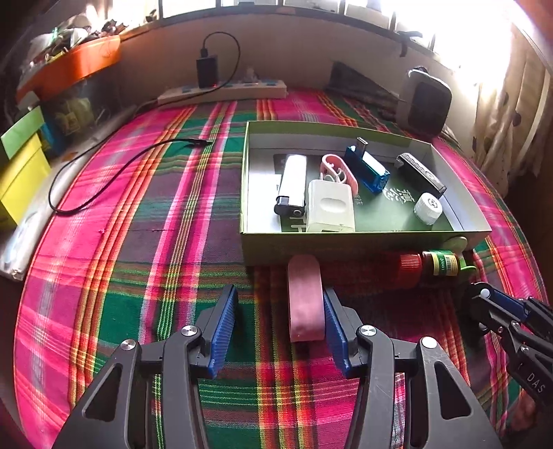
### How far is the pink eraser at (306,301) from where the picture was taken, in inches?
4.2

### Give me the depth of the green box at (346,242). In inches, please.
4.7

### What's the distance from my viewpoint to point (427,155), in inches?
8.7

